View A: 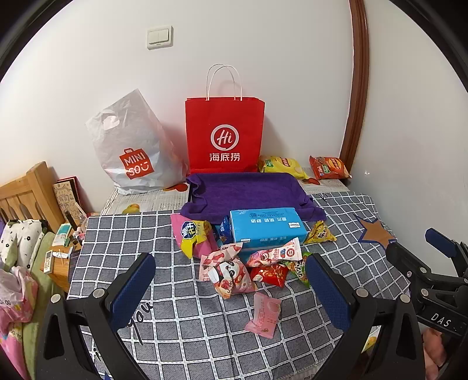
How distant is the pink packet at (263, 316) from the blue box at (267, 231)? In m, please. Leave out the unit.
0.165
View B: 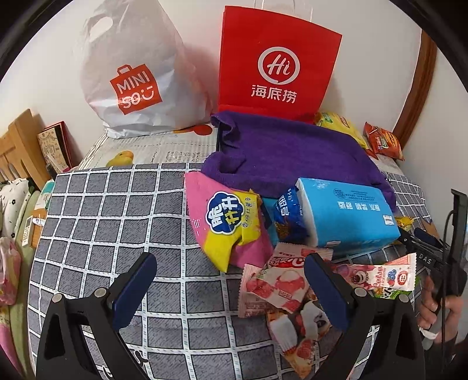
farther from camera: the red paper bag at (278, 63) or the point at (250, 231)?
red paper bag at (278, 63)
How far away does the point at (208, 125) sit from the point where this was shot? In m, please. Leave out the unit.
0.369
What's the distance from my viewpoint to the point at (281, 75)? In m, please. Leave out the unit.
0.279
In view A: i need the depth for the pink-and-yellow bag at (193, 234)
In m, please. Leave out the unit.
0.335
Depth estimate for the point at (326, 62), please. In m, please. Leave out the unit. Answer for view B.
0.235
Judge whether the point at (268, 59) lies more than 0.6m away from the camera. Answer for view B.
no
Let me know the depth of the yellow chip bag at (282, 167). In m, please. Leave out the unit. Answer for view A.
0.620
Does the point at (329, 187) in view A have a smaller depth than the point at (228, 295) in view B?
no
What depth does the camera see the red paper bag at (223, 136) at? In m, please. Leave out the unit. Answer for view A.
0.509
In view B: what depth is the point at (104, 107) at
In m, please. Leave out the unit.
0.257
